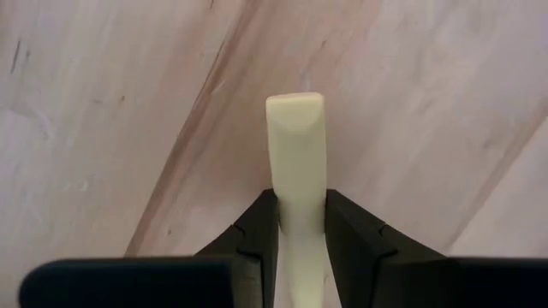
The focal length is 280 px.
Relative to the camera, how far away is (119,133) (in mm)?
101

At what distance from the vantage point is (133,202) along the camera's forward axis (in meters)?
0.11

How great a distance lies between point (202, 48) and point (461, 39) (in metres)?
0.10

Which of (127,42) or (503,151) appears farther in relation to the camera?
(503,151)

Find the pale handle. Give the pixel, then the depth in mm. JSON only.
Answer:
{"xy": [296, 153], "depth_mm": 90}

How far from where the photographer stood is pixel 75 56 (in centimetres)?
9.3

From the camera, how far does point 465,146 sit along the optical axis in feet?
0.40

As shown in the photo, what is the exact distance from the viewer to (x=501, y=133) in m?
0.12

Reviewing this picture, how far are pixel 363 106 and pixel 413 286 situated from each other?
7.7cm

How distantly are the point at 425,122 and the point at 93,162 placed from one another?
0.432ft

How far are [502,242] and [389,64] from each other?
0.11 meters

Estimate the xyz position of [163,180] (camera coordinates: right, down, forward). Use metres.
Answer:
(-0.044, 0.010, 0.108)

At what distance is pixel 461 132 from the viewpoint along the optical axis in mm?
118

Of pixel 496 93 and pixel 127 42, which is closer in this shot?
pixel 127 42

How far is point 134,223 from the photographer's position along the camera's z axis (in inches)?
4.35

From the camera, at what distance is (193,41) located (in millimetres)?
96

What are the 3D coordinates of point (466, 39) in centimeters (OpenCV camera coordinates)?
(7.5, -4.6, 10.8)
